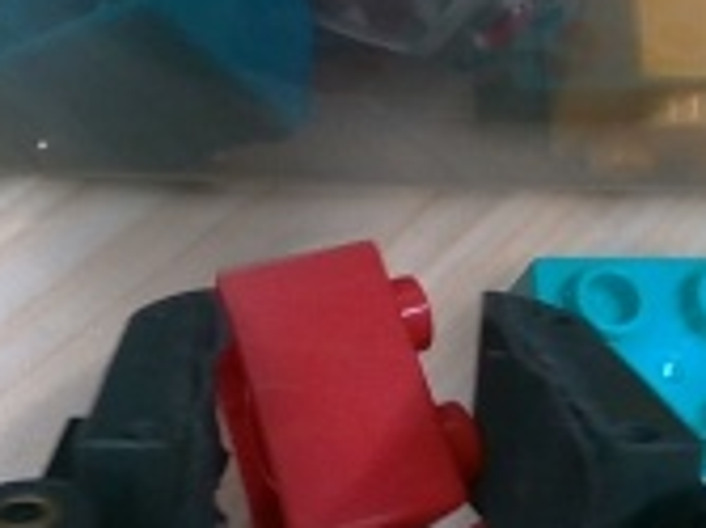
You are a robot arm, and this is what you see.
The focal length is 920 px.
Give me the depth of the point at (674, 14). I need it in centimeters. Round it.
Roughly 11 centimeters.
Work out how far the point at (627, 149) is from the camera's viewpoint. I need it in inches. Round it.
Roughly 5 inches.
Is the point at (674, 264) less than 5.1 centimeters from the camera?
No.
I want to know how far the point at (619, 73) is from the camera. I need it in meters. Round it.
Roughly 0.12 meters.
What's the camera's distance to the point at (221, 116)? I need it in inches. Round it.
Roughly 5 inches.
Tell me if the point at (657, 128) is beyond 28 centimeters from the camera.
No.
